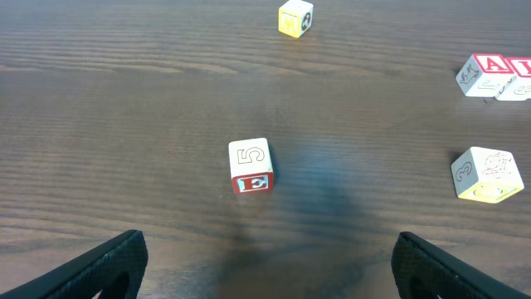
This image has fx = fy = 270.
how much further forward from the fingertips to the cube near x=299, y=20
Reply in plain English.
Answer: The remaining forward travel before the fingers are even with the cube near x=299, y=20 is 0.274 metres.
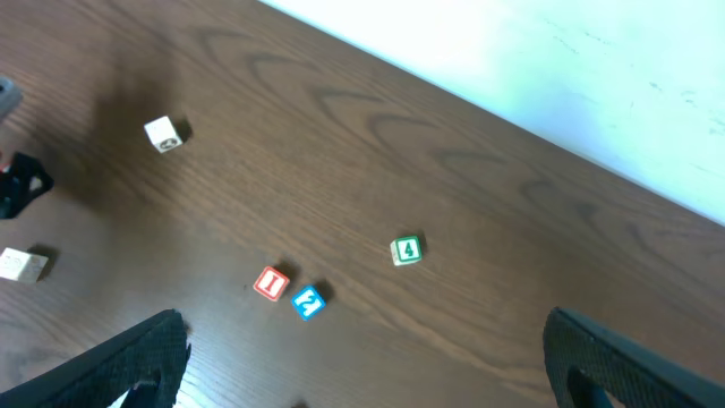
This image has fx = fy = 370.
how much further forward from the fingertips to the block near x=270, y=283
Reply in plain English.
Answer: The remaining forward travel before the fingers are even with the block near x=270, y=283 is 0.276 metres.
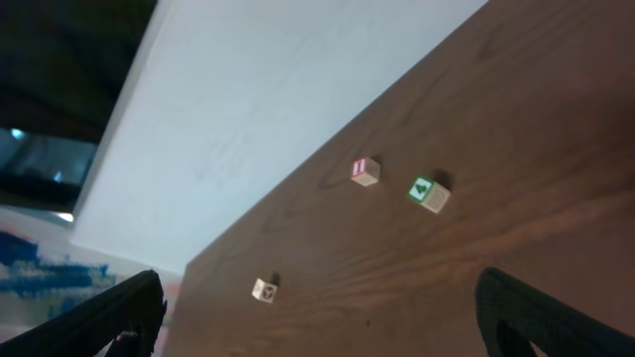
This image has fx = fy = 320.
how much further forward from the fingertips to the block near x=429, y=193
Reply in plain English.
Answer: The remaining forward travel before the fingers are even with the block near x=429, y=193 is 0.243 metres.
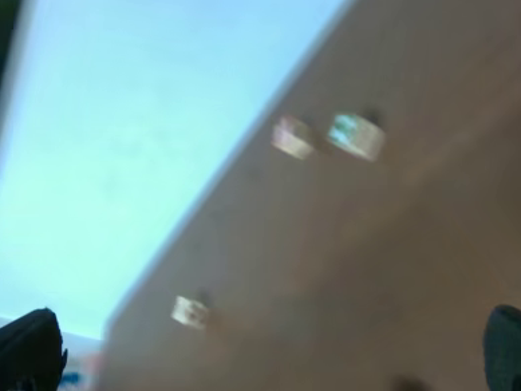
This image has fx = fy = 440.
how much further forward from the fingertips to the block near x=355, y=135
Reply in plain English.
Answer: The remaining forward travel before the fingers are even with the block near x=355, y=135 is 0.305 metres.
